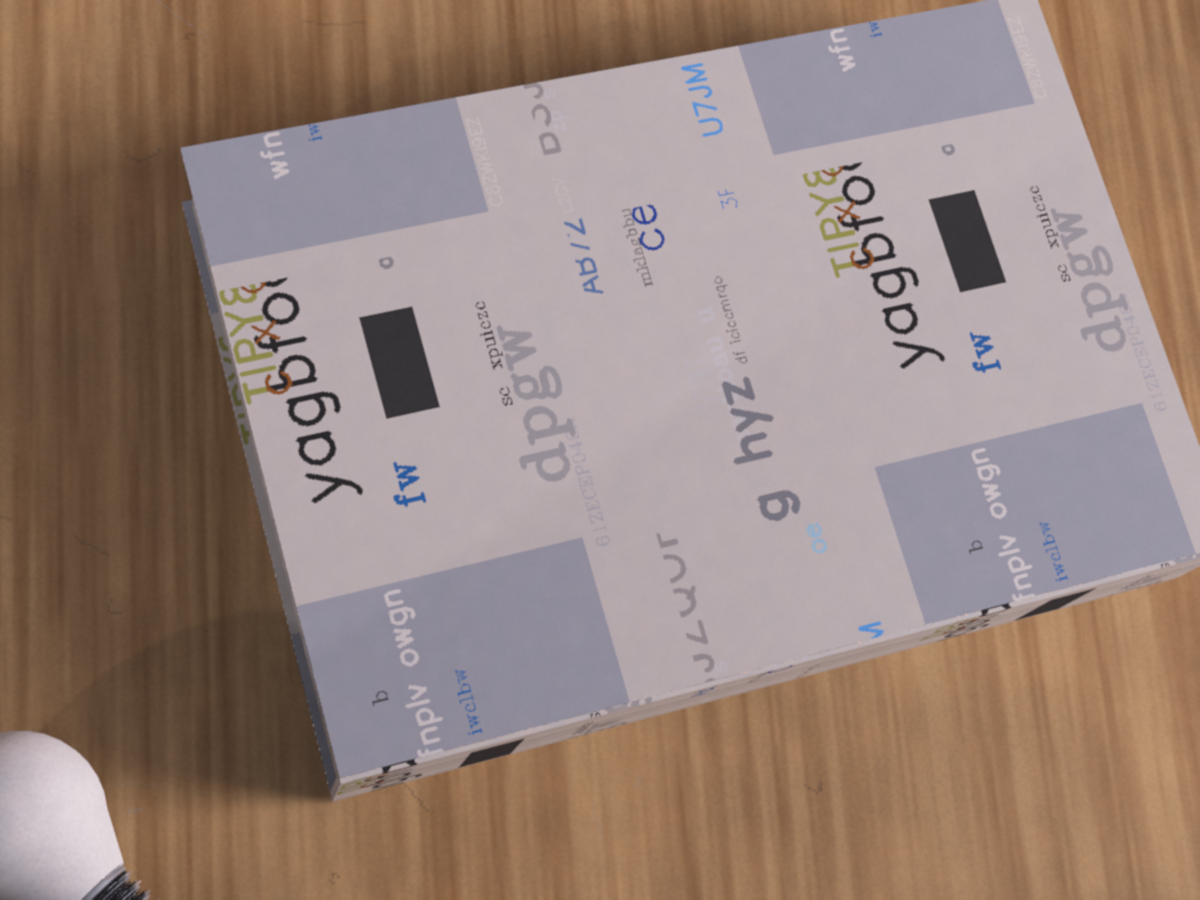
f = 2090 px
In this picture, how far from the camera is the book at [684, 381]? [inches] 17.5 inches
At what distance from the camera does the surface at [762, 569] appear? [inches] 17.2 inches
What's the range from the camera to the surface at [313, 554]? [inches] 16.5 inches
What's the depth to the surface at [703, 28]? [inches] 19.8 inches
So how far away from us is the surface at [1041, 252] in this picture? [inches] 18.5 inches
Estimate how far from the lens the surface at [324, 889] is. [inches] 17.0 inches
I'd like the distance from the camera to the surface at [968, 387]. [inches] 18.0 inches
